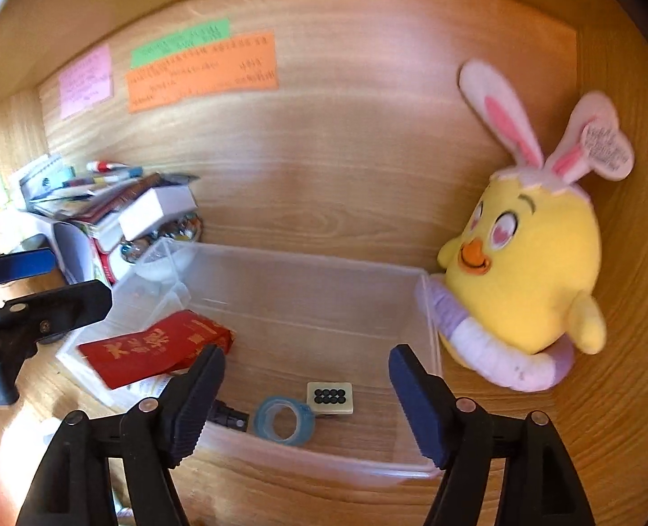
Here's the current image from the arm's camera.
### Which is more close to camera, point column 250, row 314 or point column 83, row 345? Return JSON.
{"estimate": "point column 83, row 345"}

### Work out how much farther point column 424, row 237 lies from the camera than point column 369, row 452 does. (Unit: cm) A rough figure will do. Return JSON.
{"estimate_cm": 14}

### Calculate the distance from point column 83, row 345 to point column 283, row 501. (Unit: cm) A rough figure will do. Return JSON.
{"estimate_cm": 18}

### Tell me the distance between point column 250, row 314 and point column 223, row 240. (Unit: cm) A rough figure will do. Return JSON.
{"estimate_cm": 13}

